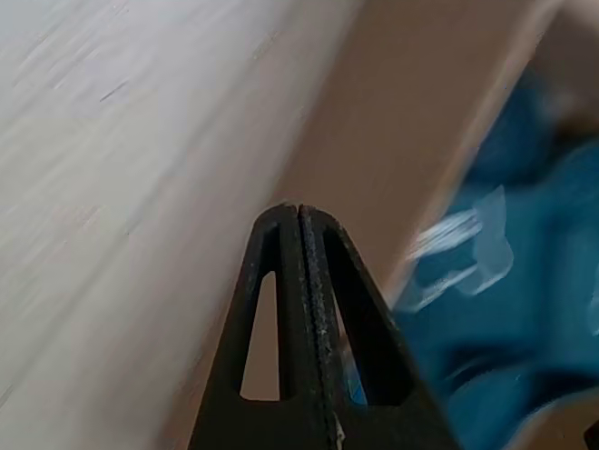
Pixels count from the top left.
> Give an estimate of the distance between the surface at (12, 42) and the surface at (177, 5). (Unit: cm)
Approx. 7.6 cm.
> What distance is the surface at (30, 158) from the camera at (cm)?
Approx. 27.5 cm.
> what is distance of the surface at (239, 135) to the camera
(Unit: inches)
Approx. 12.3 in.
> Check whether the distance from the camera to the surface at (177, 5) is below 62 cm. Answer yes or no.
Yes.
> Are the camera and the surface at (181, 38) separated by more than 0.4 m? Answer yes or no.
No.
